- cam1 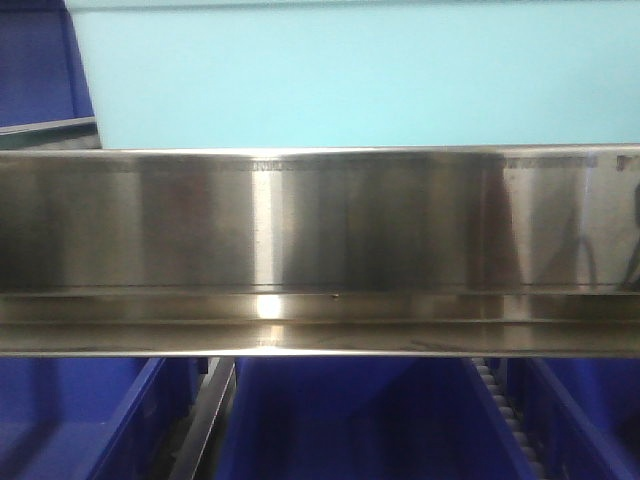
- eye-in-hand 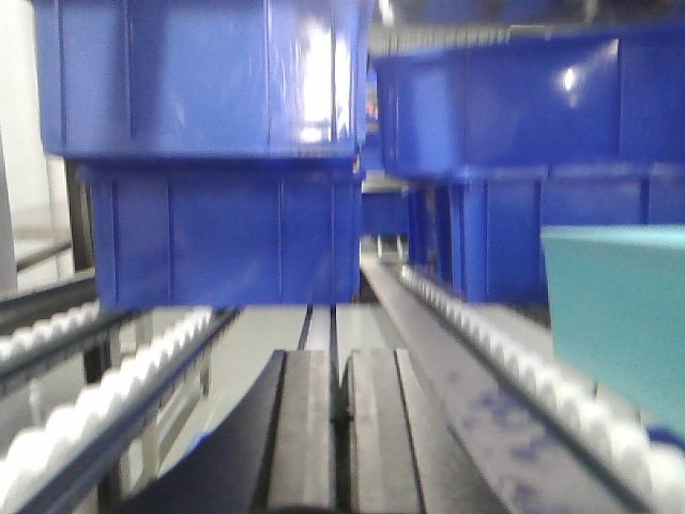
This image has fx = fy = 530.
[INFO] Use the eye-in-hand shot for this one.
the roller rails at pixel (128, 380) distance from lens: 40.1cm
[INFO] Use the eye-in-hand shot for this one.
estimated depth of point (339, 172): 60.5cm
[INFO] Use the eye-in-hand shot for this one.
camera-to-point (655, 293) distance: 31.9cm
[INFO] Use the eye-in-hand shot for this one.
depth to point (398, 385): 10.4cm
